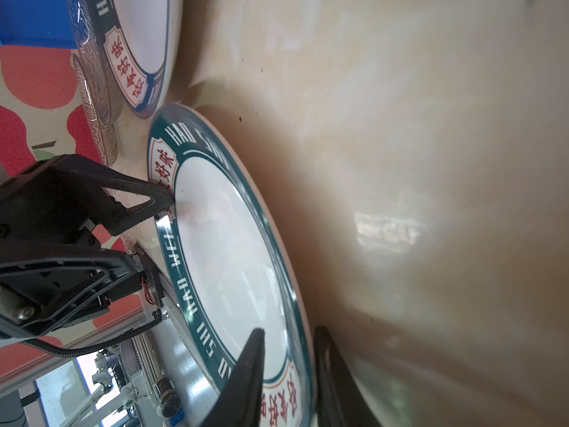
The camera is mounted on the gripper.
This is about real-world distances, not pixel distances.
[request] distance from pixel column 340, row 305 to pixel column 129, row 327? Tell me briefly.
[reply] About 0.875 m, straight-line.
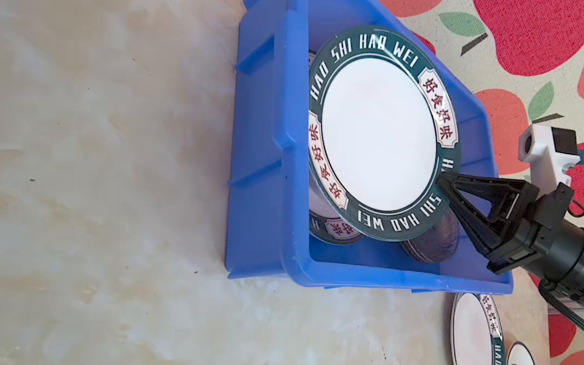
[request] distance from pixel column 14, row 3 to pixel column 88, row 312? Tell me briefly.
[reply] About 0.171 m, straight-line.
